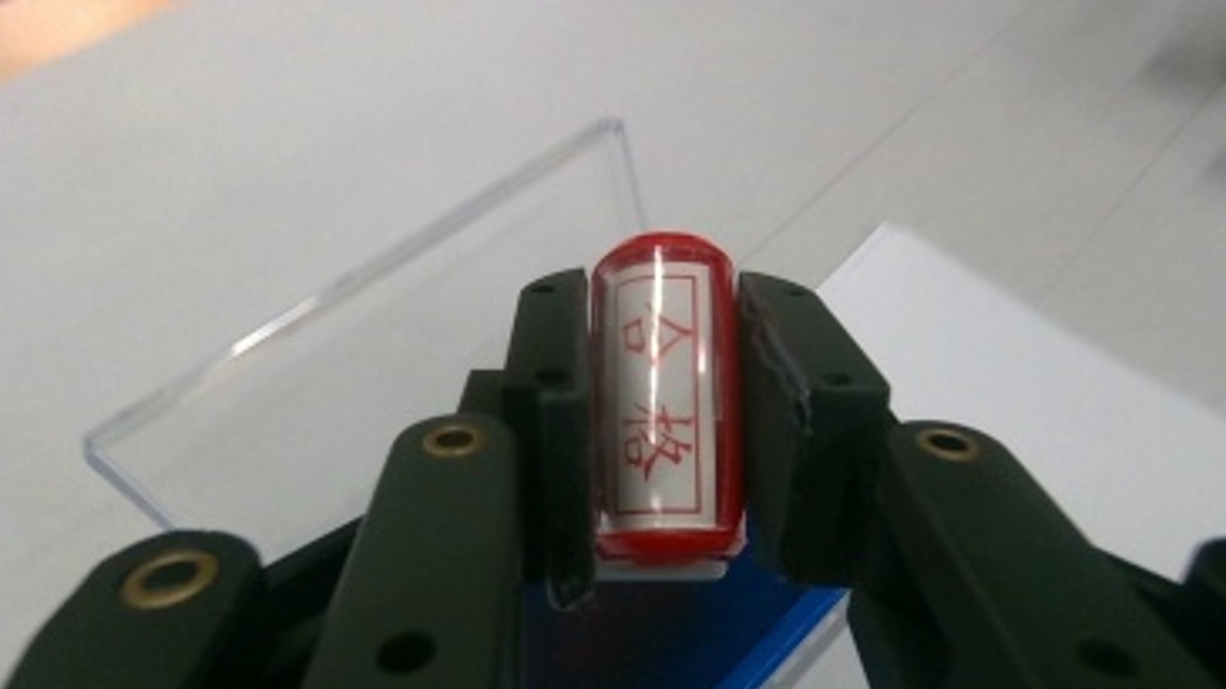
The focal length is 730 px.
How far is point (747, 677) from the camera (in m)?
0.190
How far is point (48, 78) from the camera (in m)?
0.321
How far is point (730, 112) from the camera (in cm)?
31.9
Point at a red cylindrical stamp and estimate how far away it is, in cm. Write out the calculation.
Location: (663, 280)
Opposite edges: (660, 233), (672, 562)
Apparent size = sqrt((672 - 660)^2 + (562 - 233)^2) = 329 px
True size ≈ 4.9 cm
Depth = focal length * true size / apparent size = 730 * 4.9 / 329 = 10.9 cm
